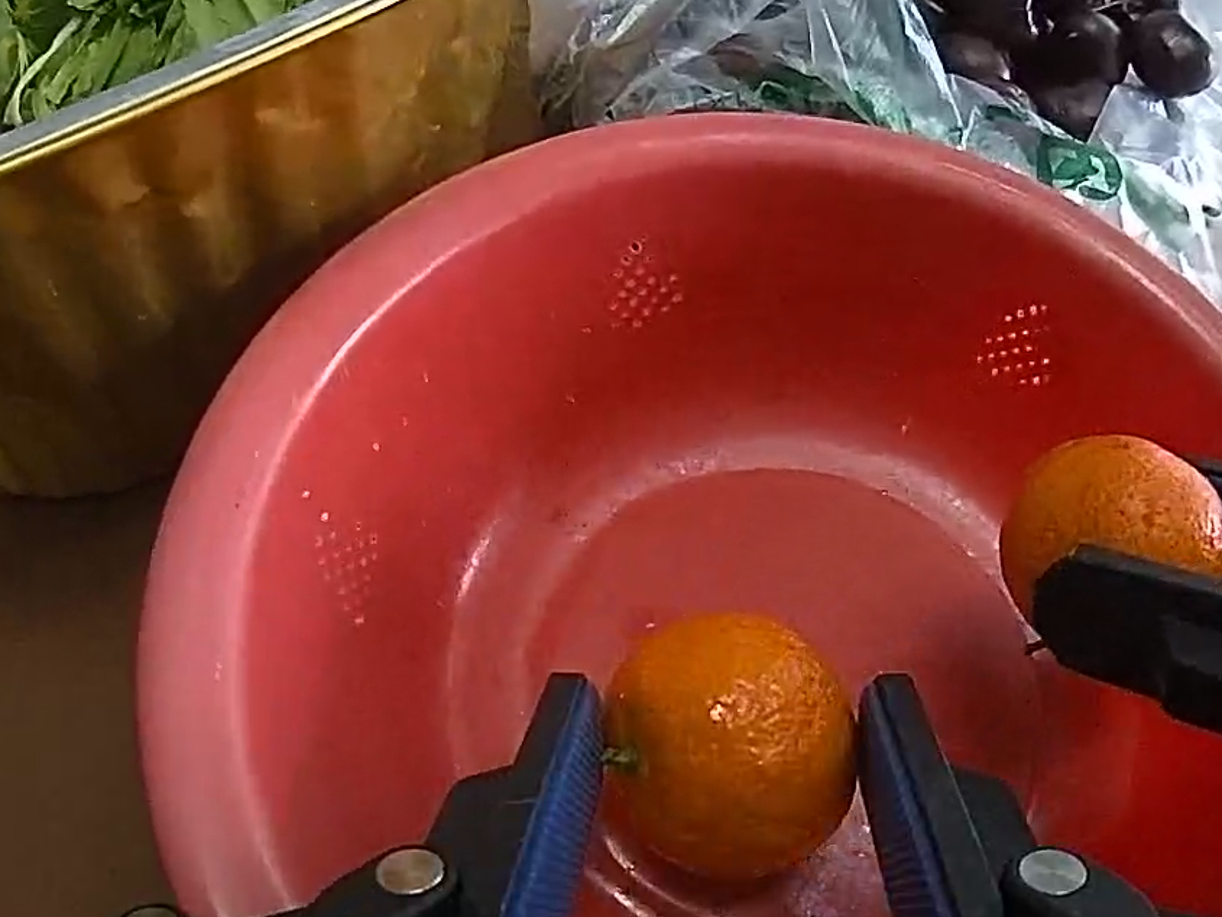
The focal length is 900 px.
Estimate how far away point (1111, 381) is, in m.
0.169
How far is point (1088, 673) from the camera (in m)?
0.116
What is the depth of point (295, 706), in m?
0.109
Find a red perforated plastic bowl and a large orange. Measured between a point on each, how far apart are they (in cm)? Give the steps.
Red perforated plastic bowl: pixel (647, 375), depth: about 18.2 cm
Large orange: pixel (726, 726), depth: about 11.2 cm
Offset in the image plane: about 5.5 cm
Depth offset = 18.2 - 11.2 = 7.0 cm
Straight-line distance = sqrt(offset in the image plane^2 + depth offset^2) = sqrt(5.5^2 + 7.0^2) = 8.9 cm
